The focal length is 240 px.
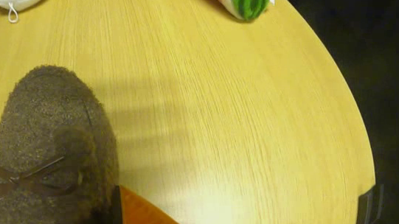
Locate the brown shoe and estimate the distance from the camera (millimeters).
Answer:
(53, 142), 113 millimeters

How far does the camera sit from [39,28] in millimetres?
298

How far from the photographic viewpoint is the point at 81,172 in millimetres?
112

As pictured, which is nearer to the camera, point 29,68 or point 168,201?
point 168,201

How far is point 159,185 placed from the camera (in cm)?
23.5

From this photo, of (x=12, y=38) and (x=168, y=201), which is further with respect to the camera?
(x=12, y=38)

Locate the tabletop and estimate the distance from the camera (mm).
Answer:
[219, 98], 297 mm

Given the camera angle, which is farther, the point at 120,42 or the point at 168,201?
the point at 120,42

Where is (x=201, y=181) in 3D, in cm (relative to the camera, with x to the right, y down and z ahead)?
(0.6, 8.2, 24.6)

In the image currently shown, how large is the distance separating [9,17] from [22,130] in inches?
13.75

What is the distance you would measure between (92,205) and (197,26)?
0.324 m

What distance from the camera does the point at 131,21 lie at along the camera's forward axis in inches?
13.15

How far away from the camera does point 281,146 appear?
28.2cm

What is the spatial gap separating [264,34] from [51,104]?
1.118ft

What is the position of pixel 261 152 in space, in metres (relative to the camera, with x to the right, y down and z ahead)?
(0.075, 0.053, 0.274)

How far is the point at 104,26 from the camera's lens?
0.321 meters

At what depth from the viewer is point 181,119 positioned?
0.275m

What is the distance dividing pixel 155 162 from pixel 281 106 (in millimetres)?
179

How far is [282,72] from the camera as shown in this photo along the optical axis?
33.6 centimetres
